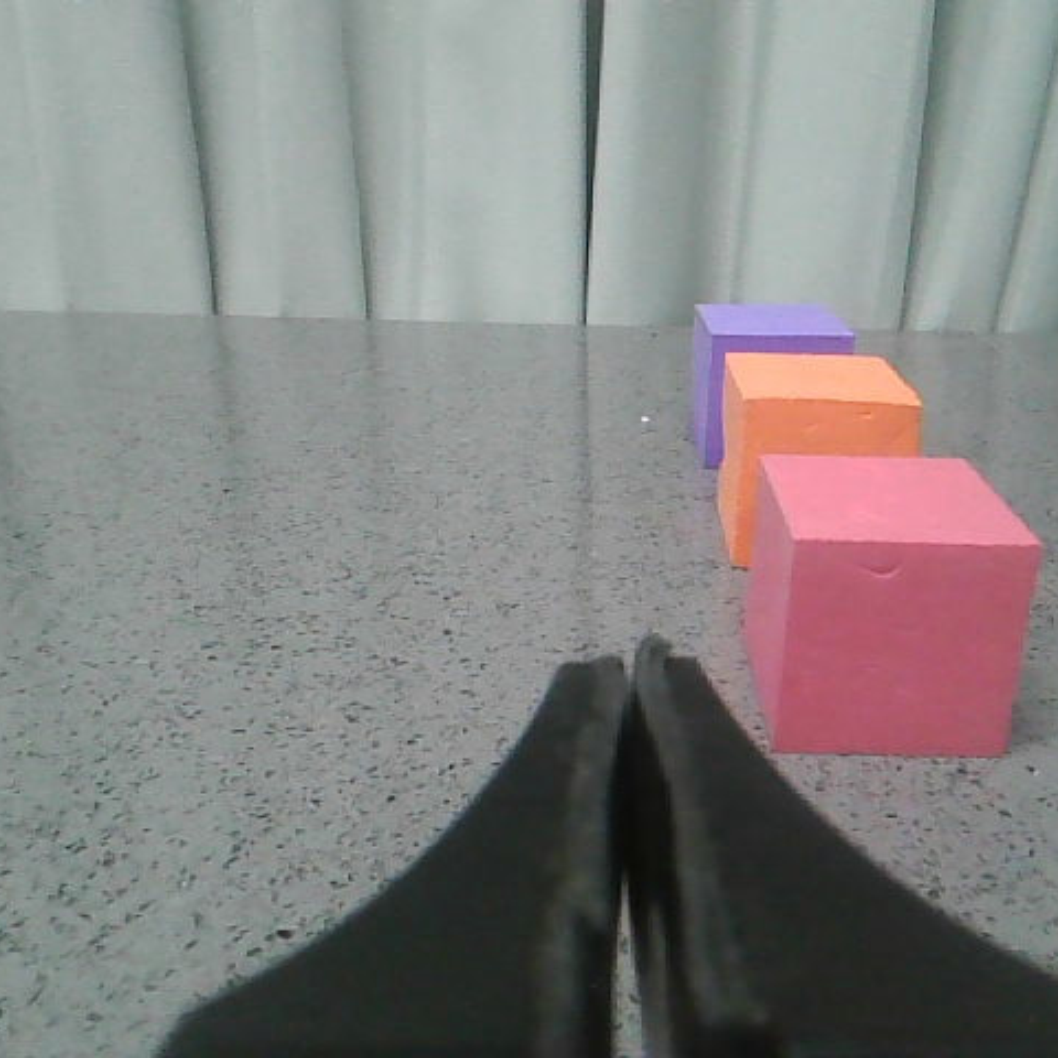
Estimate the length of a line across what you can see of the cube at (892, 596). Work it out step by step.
Actual size ≈ 7.8 cm
Opposite edges: (889, 752), (896, 459)
Size in the image = √((896 - 889)² + (752 - 459)²) = 293 px
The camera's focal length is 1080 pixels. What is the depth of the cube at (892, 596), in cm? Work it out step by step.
Distance = focal length · actual size / size in the image = 1080 · 7.8 / 293 = 28.8 cm
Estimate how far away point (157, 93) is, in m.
0.647
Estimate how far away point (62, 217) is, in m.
0.666
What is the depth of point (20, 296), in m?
0.694
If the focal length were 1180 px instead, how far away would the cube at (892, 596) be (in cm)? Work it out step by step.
Distance = focal length · actual size / size in the image = 1180 · 7.8 / 293 = 31.4 cm
